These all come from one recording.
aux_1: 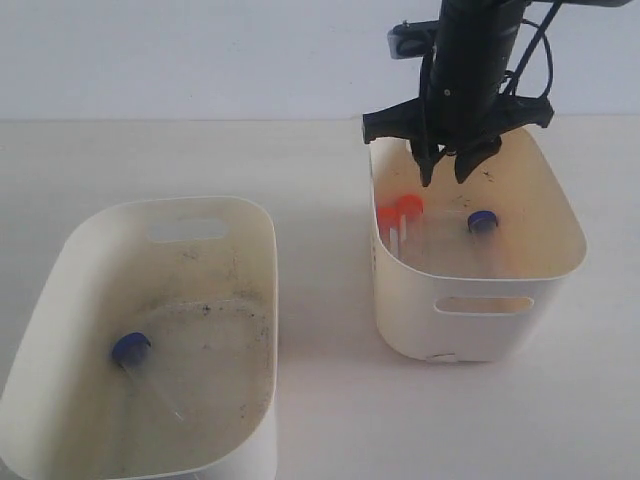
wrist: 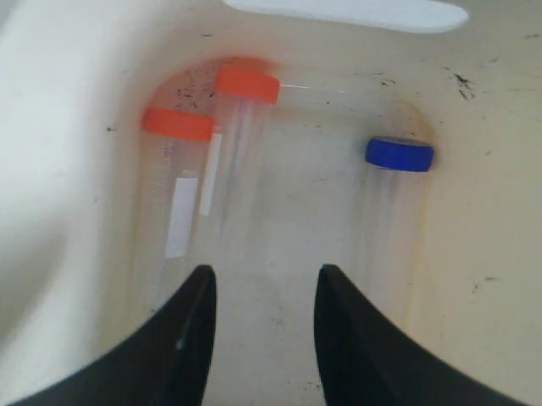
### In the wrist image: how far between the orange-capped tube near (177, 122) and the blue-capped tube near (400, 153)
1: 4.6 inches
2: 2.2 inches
1

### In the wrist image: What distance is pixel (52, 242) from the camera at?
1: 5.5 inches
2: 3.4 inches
1

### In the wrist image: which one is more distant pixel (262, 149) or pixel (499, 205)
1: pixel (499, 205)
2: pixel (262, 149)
2

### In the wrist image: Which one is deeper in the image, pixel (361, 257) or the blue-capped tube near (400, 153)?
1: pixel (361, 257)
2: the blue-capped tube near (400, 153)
1

